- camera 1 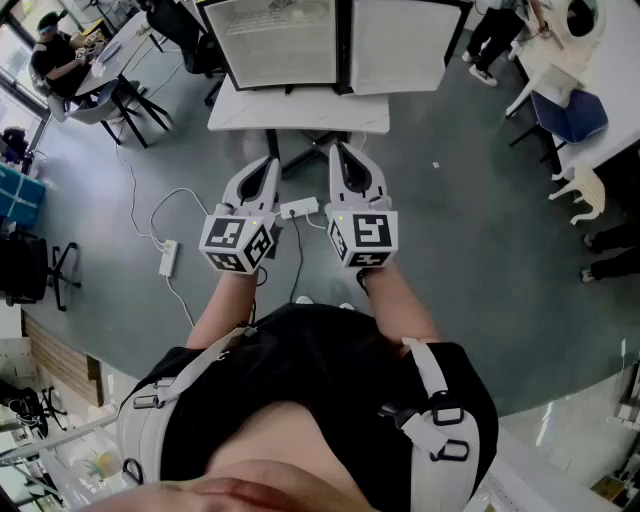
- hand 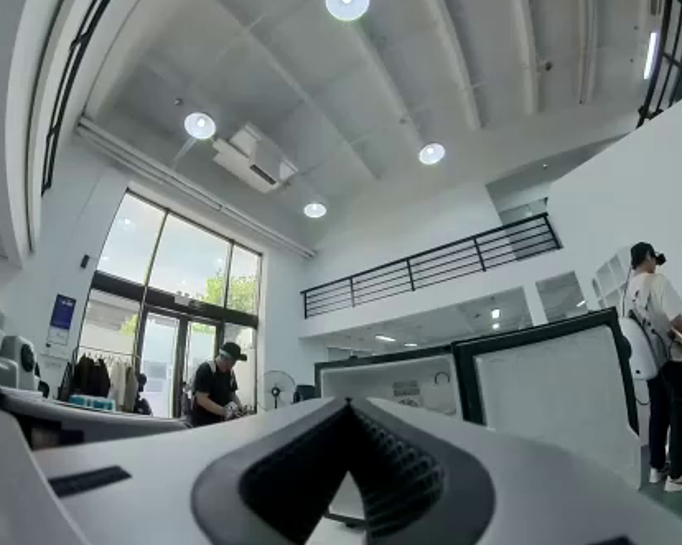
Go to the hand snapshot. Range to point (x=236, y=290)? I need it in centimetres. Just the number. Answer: 485
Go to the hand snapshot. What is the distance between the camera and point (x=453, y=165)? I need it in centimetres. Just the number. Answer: 506
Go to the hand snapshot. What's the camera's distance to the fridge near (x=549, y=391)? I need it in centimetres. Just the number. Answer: 38
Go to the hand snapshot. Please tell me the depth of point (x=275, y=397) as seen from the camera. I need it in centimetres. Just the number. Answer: 375
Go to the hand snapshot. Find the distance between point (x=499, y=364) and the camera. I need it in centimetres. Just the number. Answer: 43
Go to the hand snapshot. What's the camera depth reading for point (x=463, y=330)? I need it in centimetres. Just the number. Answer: 500
